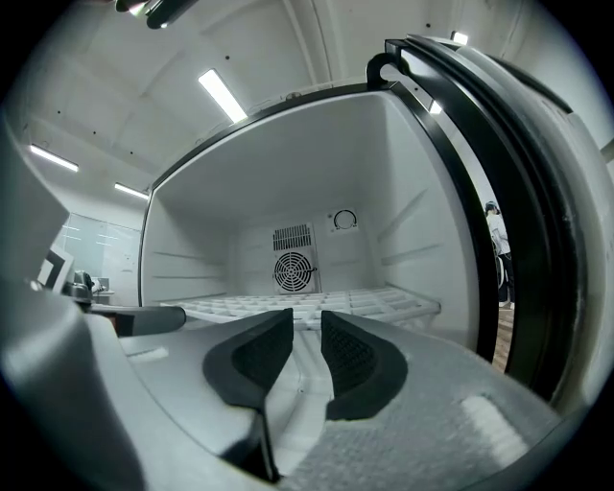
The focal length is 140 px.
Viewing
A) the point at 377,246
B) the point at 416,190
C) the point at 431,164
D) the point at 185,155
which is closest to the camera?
the point at 431,164

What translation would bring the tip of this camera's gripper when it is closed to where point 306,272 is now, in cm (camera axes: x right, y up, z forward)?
(0.6, -1.2, 17.6)

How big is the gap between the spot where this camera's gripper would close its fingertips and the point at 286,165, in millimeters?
172

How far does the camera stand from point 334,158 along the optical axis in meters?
0.175

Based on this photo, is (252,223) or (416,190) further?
(252,223)

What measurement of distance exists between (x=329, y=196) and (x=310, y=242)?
0.327 feet

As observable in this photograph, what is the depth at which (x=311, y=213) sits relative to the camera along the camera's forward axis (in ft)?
1.000

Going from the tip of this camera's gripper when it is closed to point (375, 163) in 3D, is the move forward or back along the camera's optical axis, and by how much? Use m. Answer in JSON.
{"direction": "forward", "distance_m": 0.059}

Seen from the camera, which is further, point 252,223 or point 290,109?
point 252,223

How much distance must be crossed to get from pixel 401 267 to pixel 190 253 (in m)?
0.354

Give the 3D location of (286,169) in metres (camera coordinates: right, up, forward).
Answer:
(-0.028, 0.098, 0.188)

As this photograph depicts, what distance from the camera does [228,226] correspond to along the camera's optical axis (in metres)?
0.329

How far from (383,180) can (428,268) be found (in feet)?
0.382

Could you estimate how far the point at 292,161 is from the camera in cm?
17.6

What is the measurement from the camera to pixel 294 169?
19.0 cm

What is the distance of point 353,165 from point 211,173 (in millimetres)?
200

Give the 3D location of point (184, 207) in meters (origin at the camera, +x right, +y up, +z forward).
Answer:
(-0.231, 0.061, 0.223)

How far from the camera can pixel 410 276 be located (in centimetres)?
13.3

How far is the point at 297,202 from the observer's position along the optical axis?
0.902 ft

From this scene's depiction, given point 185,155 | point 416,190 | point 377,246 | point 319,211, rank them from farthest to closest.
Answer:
point 319,211 > point 377,246 > point 185,155 > point 416,190

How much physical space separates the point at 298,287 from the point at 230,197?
0.692ft

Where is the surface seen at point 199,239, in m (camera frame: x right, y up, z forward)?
(-0.226, 0.001, 0.264)

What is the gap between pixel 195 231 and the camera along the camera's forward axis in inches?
10.12

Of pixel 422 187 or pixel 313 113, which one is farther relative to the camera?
pixel 313 113

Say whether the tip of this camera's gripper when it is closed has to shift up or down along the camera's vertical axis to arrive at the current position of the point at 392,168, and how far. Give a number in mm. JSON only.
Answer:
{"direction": "up", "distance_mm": 127}

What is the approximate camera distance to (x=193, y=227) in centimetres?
25.2

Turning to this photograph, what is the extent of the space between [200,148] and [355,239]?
29.3cm
